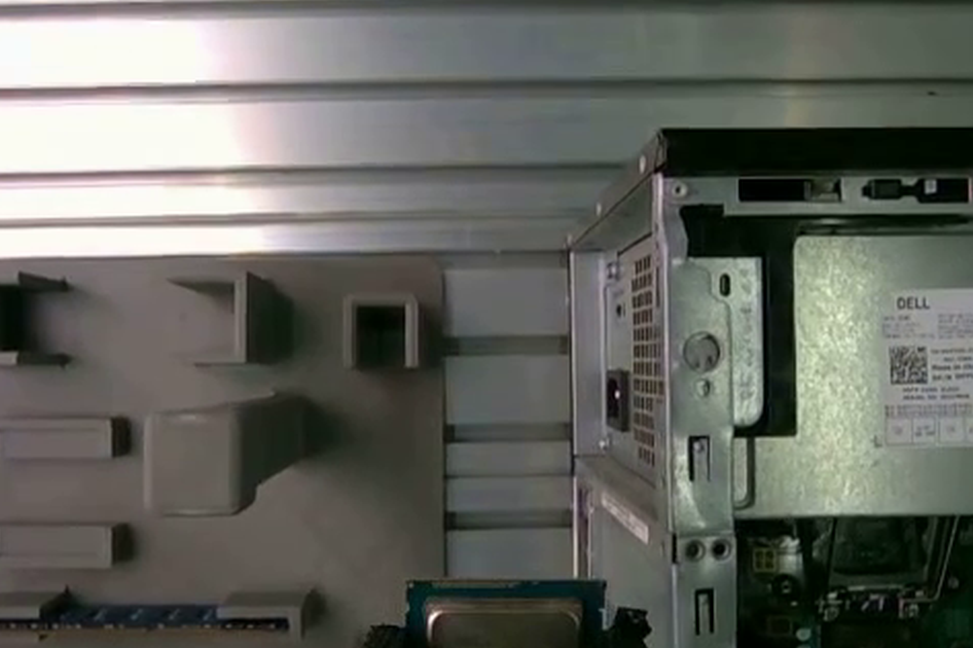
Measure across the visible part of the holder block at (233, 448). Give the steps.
Actual span ≈ 3.0 cm
Edge pixels: (227, 406), (244, 510)
Span in pixels = √((244 - 227)² + (510 - 406)²) = 105 px
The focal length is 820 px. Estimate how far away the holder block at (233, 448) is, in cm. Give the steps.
Distance = focal length × actual span / span in pixels = 820 × 3.0 / 105 = 23.4 cm
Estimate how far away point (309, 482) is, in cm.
36.8
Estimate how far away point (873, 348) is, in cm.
21.8
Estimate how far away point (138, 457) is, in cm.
36.7
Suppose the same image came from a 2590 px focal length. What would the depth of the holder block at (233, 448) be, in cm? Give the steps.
Distance = focal length × actual span / span in pixels = 2590 × 3.0 / 105 = 74.0 cm
